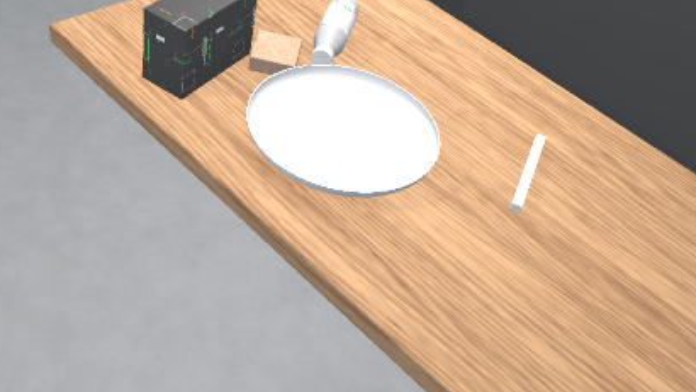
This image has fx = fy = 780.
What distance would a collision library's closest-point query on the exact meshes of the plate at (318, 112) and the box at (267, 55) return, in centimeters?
About 1.0 centimetres.
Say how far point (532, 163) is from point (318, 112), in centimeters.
About 29.2 centimetres.
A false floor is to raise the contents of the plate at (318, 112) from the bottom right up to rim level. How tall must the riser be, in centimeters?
About 2.7 centimetres.
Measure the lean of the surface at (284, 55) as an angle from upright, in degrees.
About 89 deg.
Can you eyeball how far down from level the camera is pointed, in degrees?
About 43 deg.
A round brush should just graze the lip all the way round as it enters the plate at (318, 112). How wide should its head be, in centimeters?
About 25.0 centimetres.
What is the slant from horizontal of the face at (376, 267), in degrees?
About 0 deg.
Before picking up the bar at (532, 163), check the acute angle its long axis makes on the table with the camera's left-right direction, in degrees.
About 69 deg.
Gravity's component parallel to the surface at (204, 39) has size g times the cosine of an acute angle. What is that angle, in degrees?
About 0 deg.
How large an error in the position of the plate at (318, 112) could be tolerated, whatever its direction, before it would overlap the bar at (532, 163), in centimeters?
About 10.8 centimetres.
